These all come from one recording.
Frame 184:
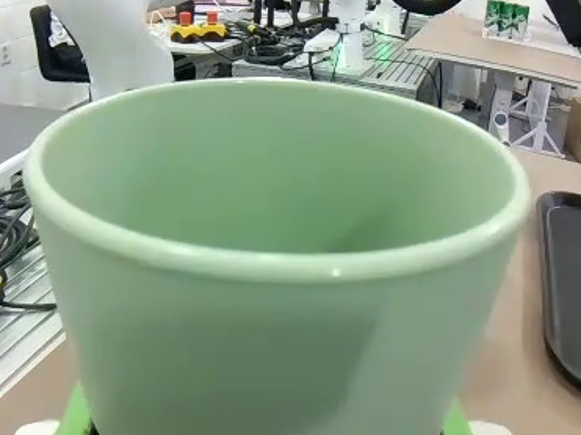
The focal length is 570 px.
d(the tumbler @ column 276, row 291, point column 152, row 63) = 0.656 m
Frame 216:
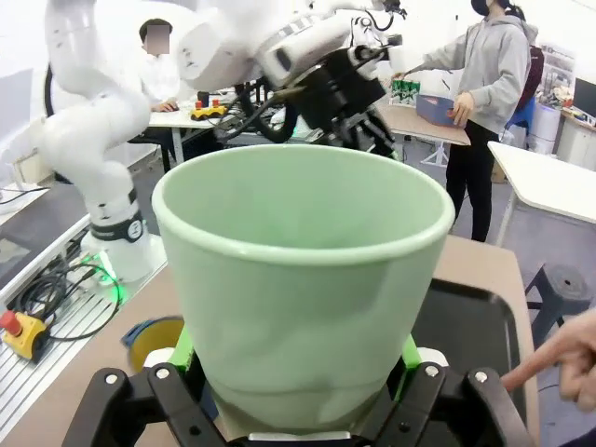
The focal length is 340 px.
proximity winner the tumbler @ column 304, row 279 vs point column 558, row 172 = The tumbler @ column 304, row 279
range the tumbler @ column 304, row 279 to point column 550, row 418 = 1.667 m
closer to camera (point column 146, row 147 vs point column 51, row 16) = Point column 51, row 16
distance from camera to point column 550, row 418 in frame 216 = 1.010 m
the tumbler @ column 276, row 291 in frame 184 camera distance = 0.061 m
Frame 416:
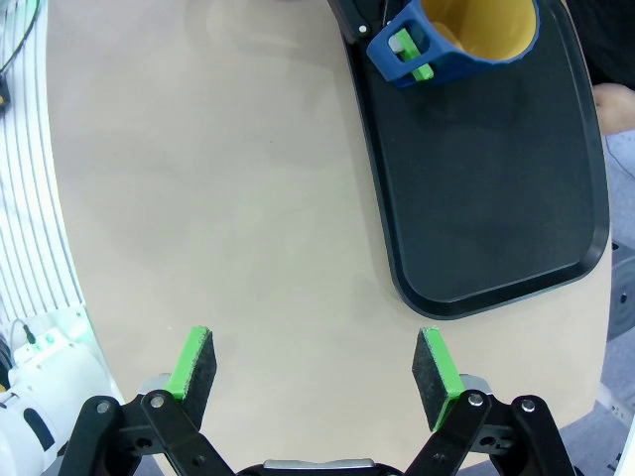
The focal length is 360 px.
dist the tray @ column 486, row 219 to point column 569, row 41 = 0.233 m
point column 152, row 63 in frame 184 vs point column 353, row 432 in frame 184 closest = Point column 353, row 432 in frame 184
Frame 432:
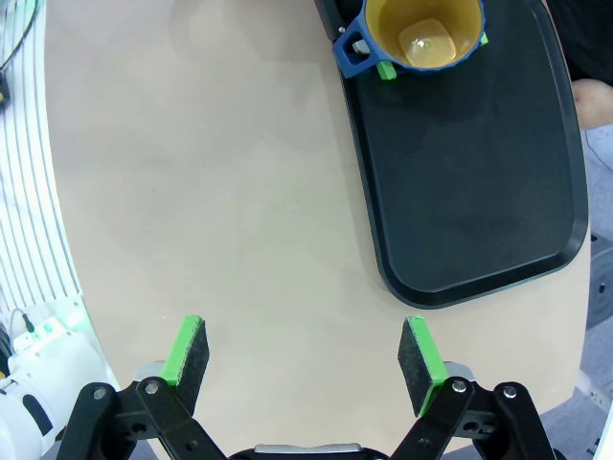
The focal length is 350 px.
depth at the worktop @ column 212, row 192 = 0.311 m
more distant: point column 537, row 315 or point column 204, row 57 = Point column 537, row 315
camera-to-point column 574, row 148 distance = 0.300 m
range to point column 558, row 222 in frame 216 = 2.444 m
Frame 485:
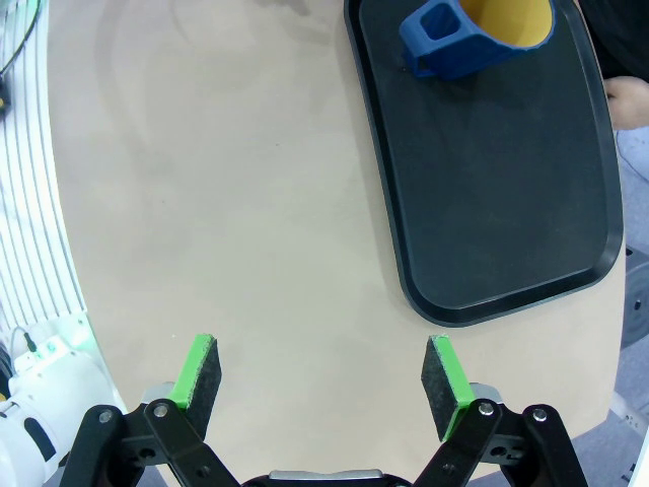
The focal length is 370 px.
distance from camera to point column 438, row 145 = 0.301 m
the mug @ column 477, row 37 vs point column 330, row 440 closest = The mug @ column 477, row 37
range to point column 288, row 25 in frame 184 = 2.352 m
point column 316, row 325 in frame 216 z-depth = 0.067 m
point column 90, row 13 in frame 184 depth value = 0.579 m
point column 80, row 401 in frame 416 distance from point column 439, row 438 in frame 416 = 0.526 m
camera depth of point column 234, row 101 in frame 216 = 1.940 m
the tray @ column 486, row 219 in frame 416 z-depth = 0.315 m
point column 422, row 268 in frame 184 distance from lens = 0.064 m
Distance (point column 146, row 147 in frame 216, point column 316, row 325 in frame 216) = 3.718 m
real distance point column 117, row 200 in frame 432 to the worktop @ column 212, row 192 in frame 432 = 0.102 m
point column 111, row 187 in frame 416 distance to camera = 0.306 m
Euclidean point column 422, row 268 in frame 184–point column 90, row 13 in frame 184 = 0.614 m
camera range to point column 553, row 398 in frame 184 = 0.337 m
